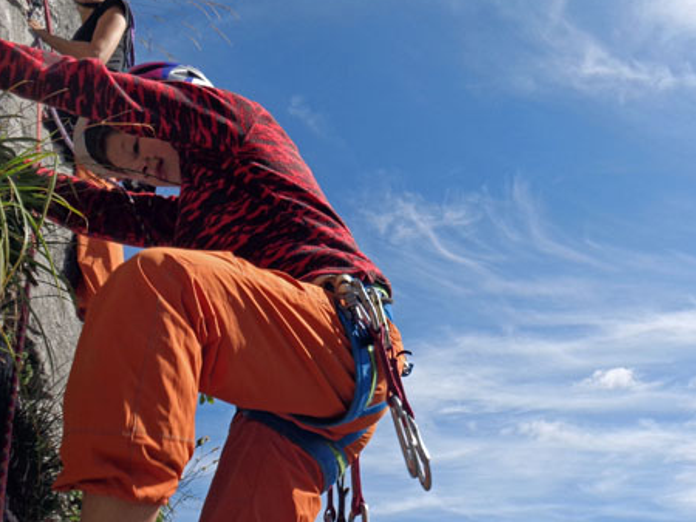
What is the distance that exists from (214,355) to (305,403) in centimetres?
32

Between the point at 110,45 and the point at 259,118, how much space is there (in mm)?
1399

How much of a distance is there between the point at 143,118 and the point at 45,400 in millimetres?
1234

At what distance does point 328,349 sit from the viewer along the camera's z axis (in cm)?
207

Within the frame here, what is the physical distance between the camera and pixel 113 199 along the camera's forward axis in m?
3.02

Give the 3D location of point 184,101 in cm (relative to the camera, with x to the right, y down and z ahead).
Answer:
(-48, -47, 236)

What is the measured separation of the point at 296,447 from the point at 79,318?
4.70 ft

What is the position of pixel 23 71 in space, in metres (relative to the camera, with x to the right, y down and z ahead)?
(-0.92, -0.54, 2.29)

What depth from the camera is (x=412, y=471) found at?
7.28ft

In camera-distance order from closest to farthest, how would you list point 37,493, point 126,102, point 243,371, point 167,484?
point 167,484
point 243,371
point 126,102
point 37,493

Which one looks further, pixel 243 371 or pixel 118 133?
pixel 118 133

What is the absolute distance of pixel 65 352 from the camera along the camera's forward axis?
131 inches

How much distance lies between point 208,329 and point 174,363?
0.51 feet

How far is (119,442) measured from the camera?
1.61 meters

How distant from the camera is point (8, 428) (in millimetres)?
2491

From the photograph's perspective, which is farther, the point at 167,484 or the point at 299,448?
the point at 299,448

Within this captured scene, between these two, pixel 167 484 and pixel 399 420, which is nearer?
pixel 167 484

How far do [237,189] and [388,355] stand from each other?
71 cm

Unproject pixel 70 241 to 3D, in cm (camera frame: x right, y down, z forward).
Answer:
(-111, -8, 324)

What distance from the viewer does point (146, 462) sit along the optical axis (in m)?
1.61

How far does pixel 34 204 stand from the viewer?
270 centimetres

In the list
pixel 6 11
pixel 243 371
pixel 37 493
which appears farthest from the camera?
pixel 6 11

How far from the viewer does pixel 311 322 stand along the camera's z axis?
6.69ft
